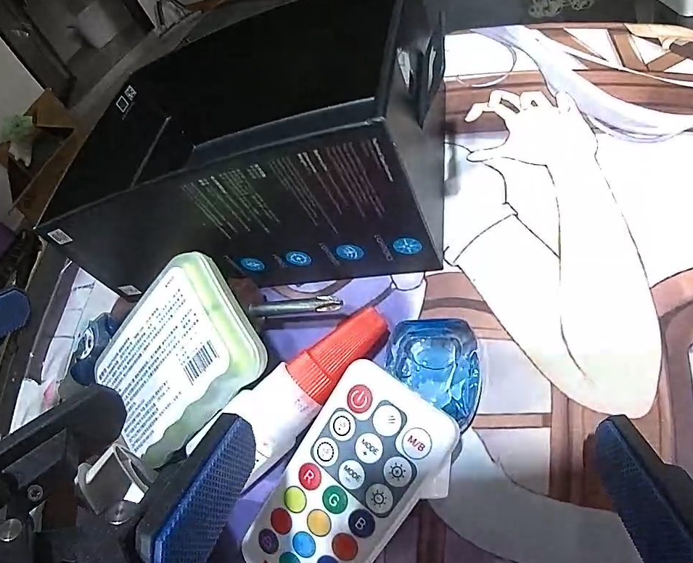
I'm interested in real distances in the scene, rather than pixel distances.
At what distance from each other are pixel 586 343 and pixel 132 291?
20.8 centimetres

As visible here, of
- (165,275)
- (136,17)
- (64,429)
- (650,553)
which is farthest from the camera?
(136,17)

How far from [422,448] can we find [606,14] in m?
0.281

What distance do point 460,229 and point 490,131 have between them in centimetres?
5.8

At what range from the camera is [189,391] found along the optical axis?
0.143 m

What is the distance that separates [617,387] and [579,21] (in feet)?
0.756

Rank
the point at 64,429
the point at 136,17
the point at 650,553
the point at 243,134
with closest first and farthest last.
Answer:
the point at 650,553 → the point at 64,429 → the point at 243,134 → the point at 136,17

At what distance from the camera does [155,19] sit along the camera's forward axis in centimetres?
197.7

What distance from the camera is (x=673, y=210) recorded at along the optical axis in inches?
5.34

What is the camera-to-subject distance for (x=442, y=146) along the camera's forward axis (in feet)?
0.612

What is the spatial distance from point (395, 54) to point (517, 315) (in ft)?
0.312

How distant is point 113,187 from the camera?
0.221 m

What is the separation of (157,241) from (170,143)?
0.394 feet

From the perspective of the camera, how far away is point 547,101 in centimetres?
18.7

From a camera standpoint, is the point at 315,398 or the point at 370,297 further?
the point at 370,297

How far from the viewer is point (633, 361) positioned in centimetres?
11.8

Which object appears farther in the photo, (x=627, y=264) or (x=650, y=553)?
(x=627, y=264)

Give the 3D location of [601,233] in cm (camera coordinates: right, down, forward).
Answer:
(9.3, -1.9, 14.4)

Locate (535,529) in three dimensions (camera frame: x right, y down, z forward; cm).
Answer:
(5.2, 7.3, 10.6)

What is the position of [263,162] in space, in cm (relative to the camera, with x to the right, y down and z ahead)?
(-2.5, -3.4, 12.4)

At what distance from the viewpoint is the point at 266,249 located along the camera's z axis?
163mm

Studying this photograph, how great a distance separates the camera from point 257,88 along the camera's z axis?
0.231 meters

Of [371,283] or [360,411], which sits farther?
[371,283]
